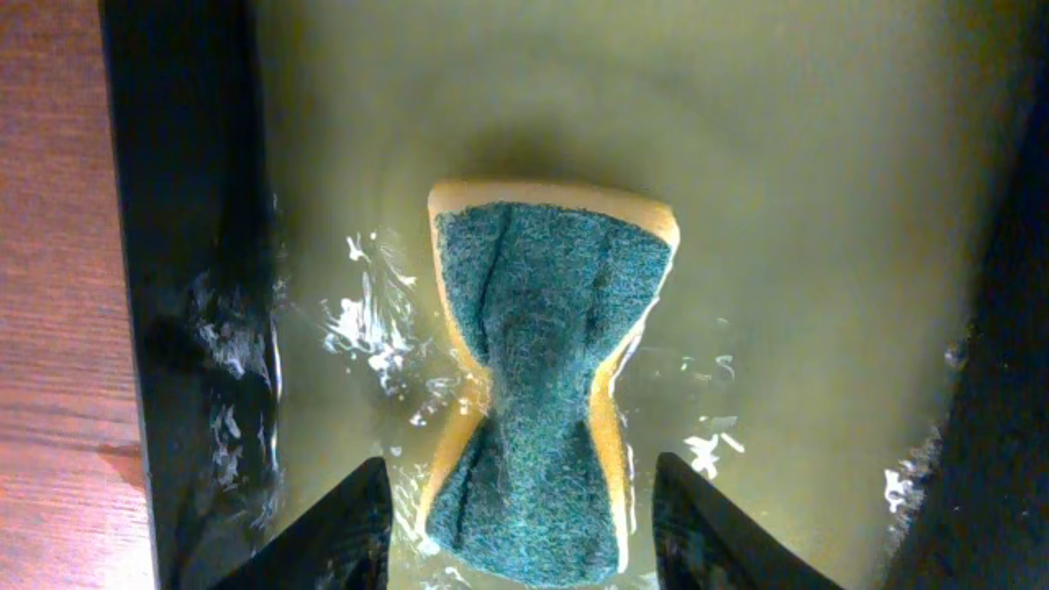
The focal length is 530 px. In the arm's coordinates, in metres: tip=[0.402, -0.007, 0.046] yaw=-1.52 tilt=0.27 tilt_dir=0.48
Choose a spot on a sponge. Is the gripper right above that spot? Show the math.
Sponge: pixel (551, 251)
Going straight down, the gripper lands at: (533, 424)
Offset right in the image: about 0.003 m
Offset up in the image: about 0.039 m
Image right, in the arm's axes = (cos(yaw), sin(yaw)) = (cos(-1.52), sin(-1.52)) = (0.051, -0.999)
Image up, in the arm's axes = (-sin(yaw), cos(yaw)) = (0.999, 0.051)
Move = offset right * image right + offset up * image up = 0.003 * (0.051, -0.999) + 0.039 * (0.999, 0.051) = (0.039, -0.001) m
New position = tip + move = (0.402, -0.007) + (0.039, -0.001) = (0.441, -0.008) m
Length of the move = sqrt(0.039^2 + (-0.001)^2) = 0.039 m
Lined up (within 0.02 m)? 0.039 >= 0.02, so no
